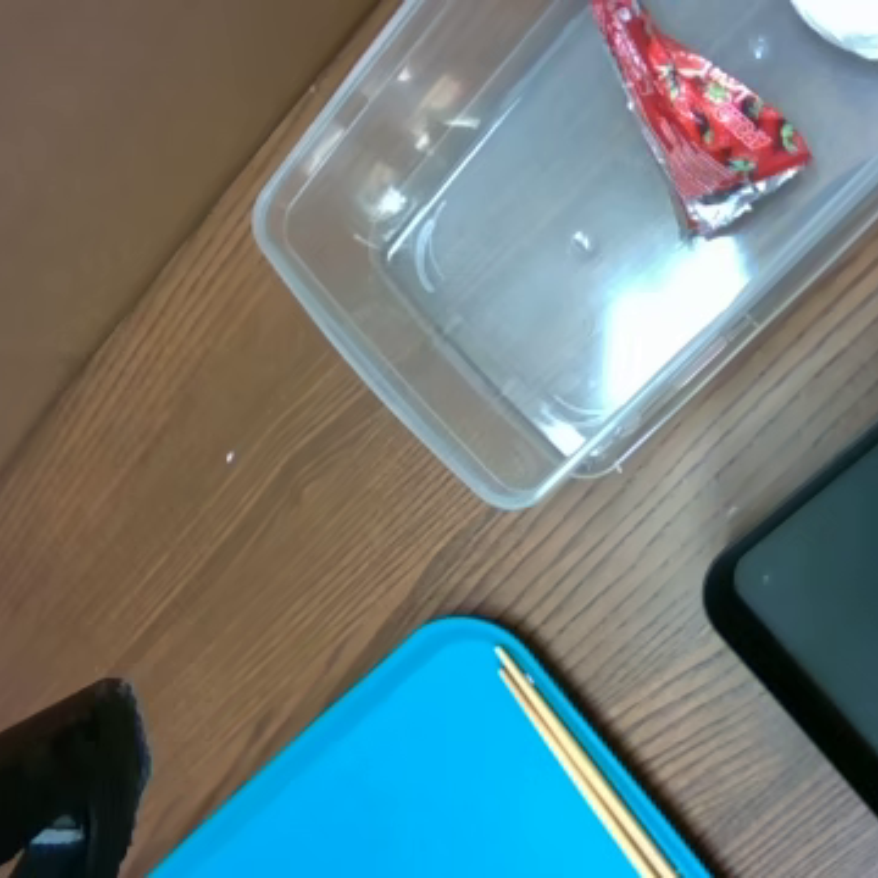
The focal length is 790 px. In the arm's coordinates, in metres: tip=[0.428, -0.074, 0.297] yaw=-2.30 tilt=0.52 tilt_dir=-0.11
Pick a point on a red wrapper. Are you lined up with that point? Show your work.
Red wrapper: pixel (728, 145)
Where the gripper would land: (720, 497)
Gap right in the image ≈ 0.004 m
Gap up in the image ≈ 0.168 m
Image right, in the arm's axes = (cos(yaw), sin(yaw)) = (cos(-2.30), sin(-2.30)) = (-0.666, -0.746)
Image up, in the arm's axes = (-sin(yaw), cos(yaw)) = (0.746, -0.666)
Move = gap right × image right + gap up × image up = 0.004 × (-0.666, -0.746) + 0.168 × (0.746, -0.666) = (0.123, -0.115) m
Target = tip + move = (0.428, -0.074) + (0.123, -0.115) = (0.551, -0.189) m
Length of the move = √(0.123² + (-0.115)²) = 0.168 m
Lined up (within 0.02 m)? 0.168 ≥ 0.02, so no
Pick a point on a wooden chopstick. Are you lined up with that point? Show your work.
Wooden chopstick: pixel (559, 747)
Where the gripper would land: (720, 497)
Gap right in the image ≈ -0.080 m
Gap up in the image ≈ -0.134 m
Image right, in the arm's axes = (cos(yaw), sin(yaw)) = (cos(-2.30), sin(-2.30)) = (-0.666, -0.746)
Image up, in the arm's axes = (-sin(yaw), cos(yaw)) = (0.746, -0.666)
Move = gap right × image right + gap up × image up = -0.080 × (-0.666, -0.746) + (-0.134) × (0.746, -0.666) = (-0.047, 0.149) m
Target = tip + move = (0.428, -0.074) + (-0.047, 0.149) = (0.381, 0.075) m
Length of the move = √((-0.047)² + 0.149²) = 0.156 m
Lined up (within 0.02 m)? 0.156 ≥ 0.02, so no
